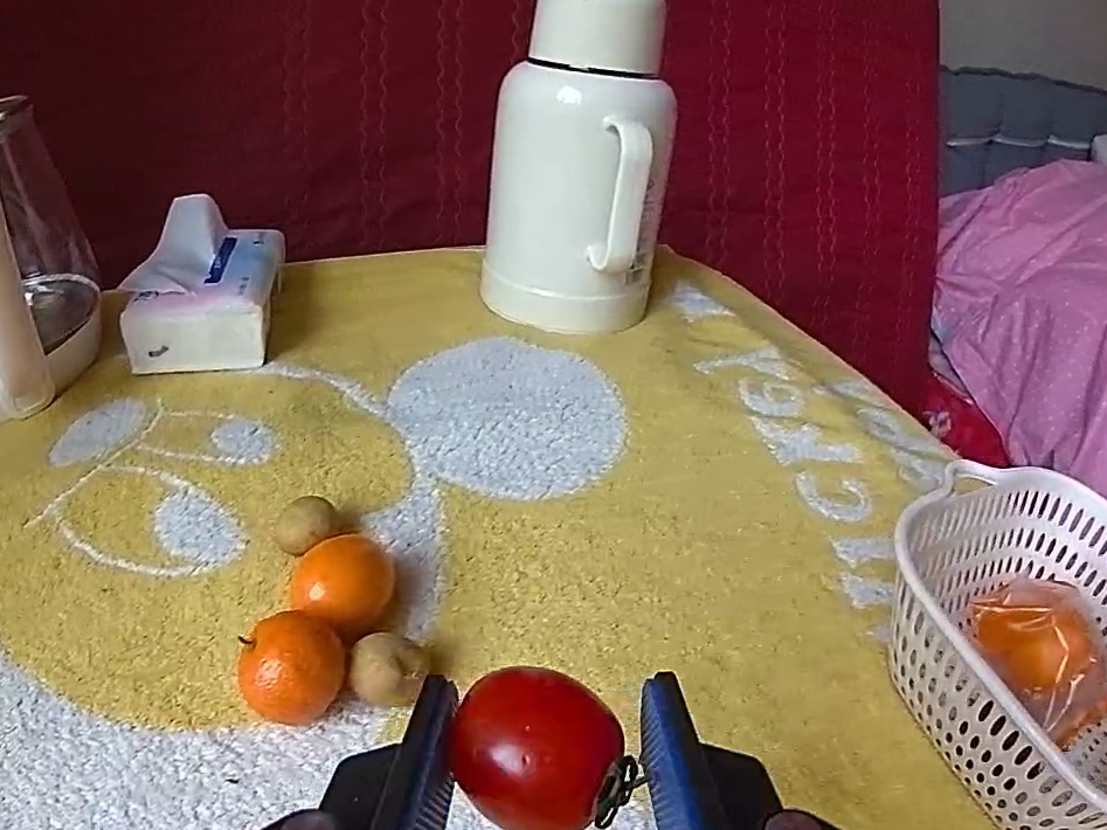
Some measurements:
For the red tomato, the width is 25 mm.
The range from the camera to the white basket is 299 mm.
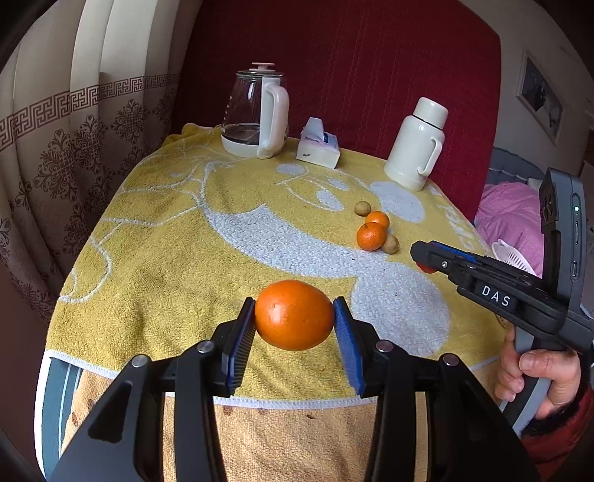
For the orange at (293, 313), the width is 38 mm.
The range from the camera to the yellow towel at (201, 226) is 268 mm.
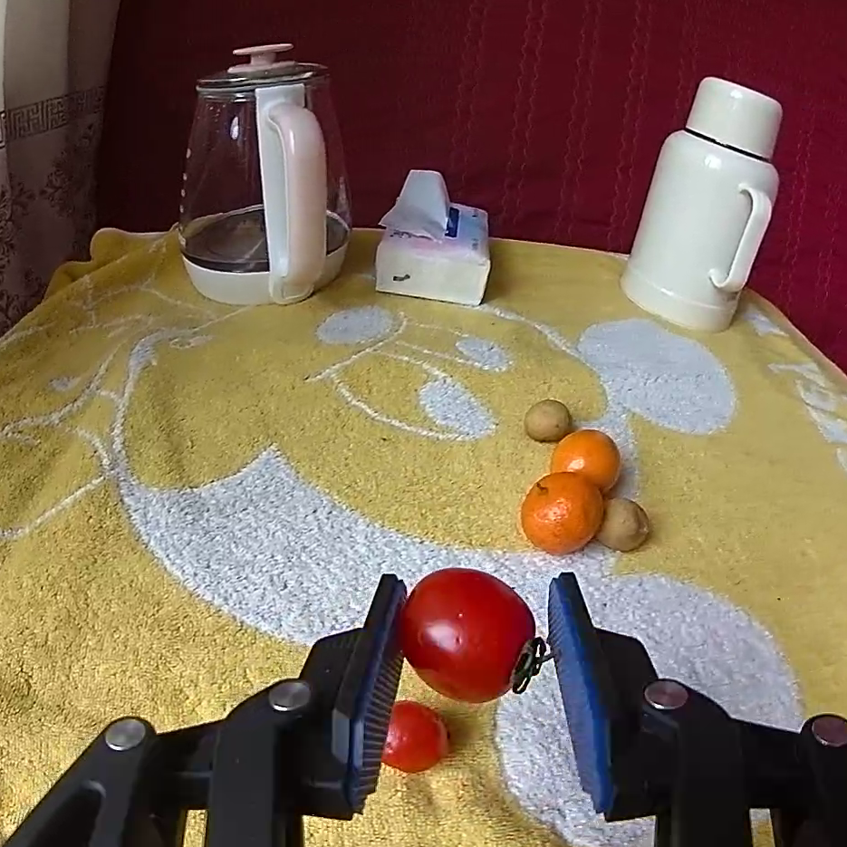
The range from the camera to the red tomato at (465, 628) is 103 mm.
